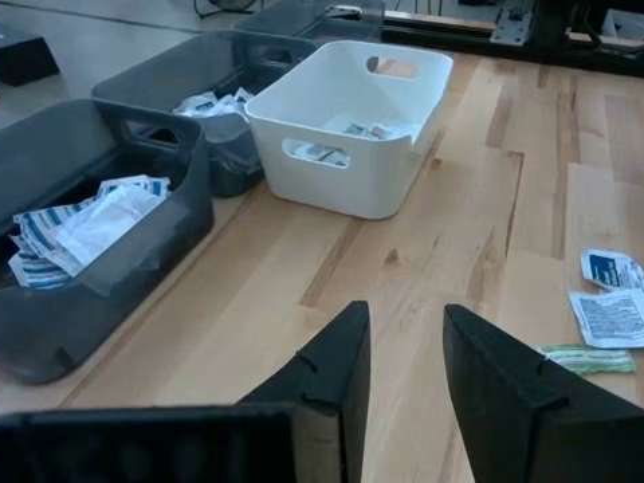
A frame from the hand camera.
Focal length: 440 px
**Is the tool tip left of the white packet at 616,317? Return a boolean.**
True

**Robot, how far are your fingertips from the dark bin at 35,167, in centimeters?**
35.9 centimeters.

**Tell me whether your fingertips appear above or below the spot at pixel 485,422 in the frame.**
Above.

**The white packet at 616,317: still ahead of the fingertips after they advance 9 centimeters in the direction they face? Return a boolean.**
True

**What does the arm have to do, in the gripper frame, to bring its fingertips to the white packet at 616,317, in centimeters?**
Right: 15.5 centimeters, down: 9.0 centimeters and forward: 16.2 centimeters.

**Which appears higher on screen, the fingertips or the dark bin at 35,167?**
The dark bin at 35,167.

